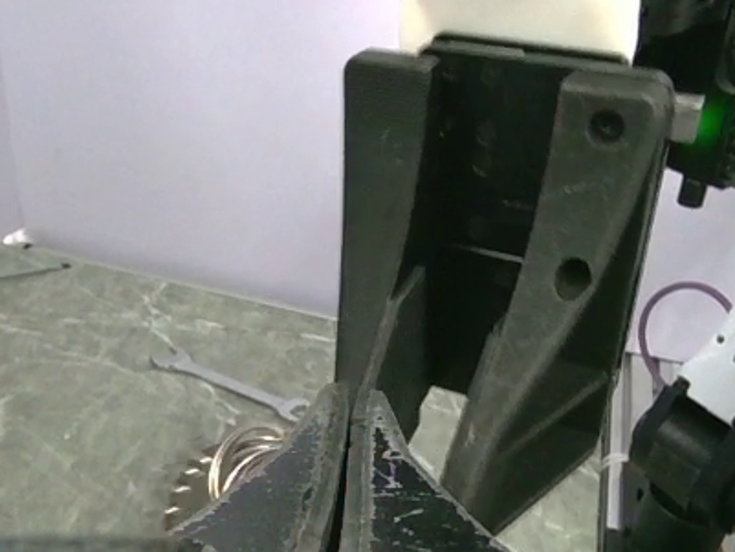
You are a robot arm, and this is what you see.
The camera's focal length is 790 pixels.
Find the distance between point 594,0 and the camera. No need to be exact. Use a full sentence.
Point 594,0 appears at a camera distance of 7 inches.
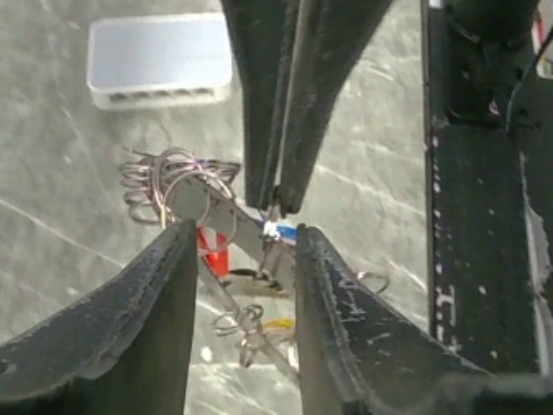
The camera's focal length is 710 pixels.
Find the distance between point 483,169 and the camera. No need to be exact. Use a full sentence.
Point 483,169 appears at a camera distance of 20 inches.
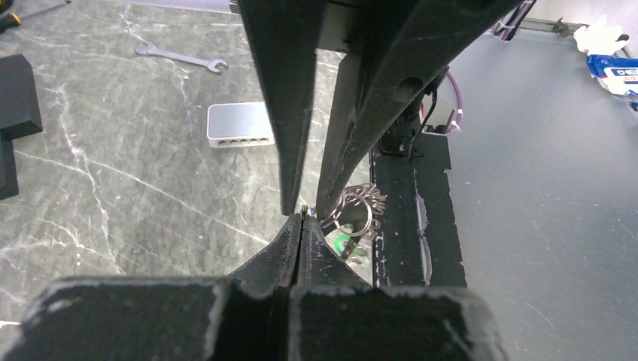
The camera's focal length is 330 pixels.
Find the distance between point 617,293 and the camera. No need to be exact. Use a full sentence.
Point 617,293 appears at a camera distance of 17 inches.
